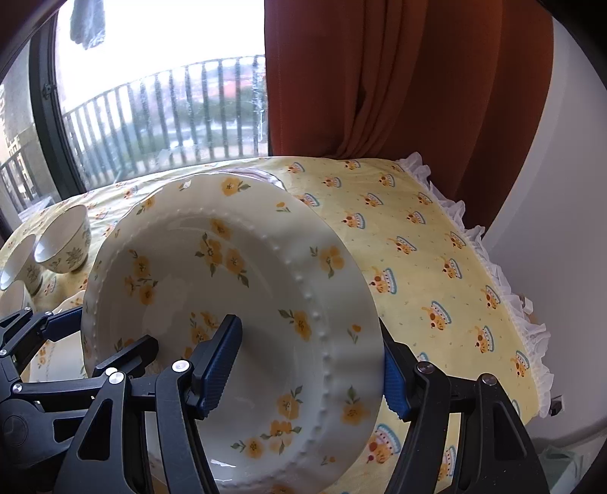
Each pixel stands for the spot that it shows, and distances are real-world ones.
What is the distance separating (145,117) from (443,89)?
2.340 ft

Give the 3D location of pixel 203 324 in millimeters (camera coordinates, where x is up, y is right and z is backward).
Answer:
(-36, -56, -122)

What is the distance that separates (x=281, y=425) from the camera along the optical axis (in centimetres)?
8.9

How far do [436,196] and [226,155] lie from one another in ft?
1.769

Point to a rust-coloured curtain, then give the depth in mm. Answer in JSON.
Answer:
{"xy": [379, 76], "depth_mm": 285}

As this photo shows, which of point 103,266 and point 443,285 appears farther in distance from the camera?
point 443,285

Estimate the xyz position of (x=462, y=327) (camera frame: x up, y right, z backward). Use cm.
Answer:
(-7.8, 18.7, -22.0)

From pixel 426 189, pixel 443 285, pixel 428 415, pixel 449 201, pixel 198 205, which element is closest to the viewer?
pixel 428 415

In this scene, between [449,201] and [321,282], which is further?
[449,201]

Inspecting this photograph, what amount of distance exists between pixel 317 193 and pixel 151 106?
0.521 meters

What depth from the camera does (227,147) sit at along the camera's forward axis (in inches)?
22.33

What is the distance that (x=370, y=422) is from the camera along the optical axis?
0.239ft

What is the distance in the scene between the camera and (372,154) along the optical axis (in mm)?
446

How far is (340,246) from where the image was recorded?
97 millimetres

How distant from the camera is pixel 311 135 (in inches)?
16.77

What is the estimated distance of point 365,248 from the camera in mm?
287

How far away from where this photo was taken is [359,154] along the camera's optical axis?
0.434m

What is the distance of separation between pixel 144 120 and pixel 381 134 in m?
0.604
